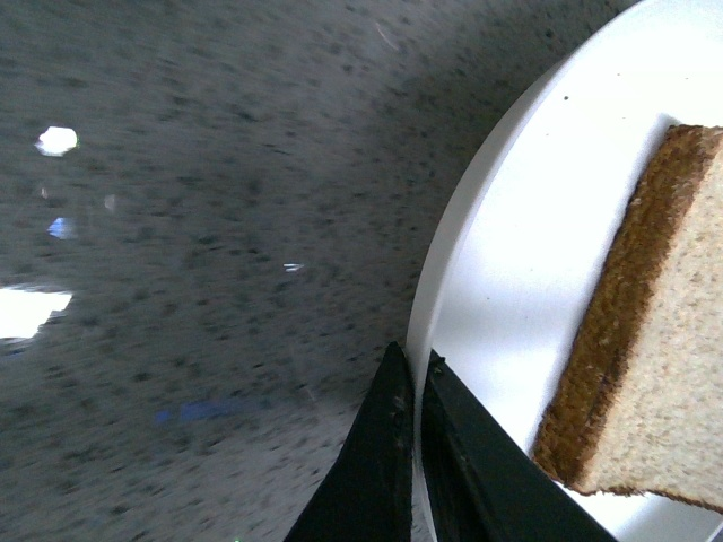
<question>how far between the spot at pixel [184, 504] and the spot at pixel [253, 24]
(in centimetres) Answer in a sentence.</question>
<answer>I'd say 11.4 cm.</answer>
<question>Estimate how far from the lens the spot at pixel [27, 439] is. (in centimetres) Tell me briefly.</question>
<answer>Roughly 9.2 cm.</answer>
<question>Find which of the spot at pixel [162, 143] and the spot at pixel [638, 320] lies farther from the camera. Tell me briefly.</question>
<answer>The spot at pixel [638, 320].</answer>
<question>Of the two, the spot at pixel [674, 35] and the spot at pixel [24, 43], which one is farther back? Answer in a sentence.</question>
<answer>The spot at pixel [674, 35] is the more distant one.</answer>
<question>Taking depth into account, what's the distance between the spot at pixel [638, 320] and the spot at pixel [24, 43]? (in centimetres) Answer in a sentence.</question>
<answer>I get 15.6 cm.</answer>
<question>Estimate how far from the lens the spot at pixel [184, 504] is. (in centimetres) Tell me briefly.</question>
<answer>Somewhere near 11.0 cm.</answer>
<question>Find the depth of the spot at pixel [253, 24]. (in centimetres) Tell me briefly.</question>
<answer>Estimated at 9.9 cm.</answer>
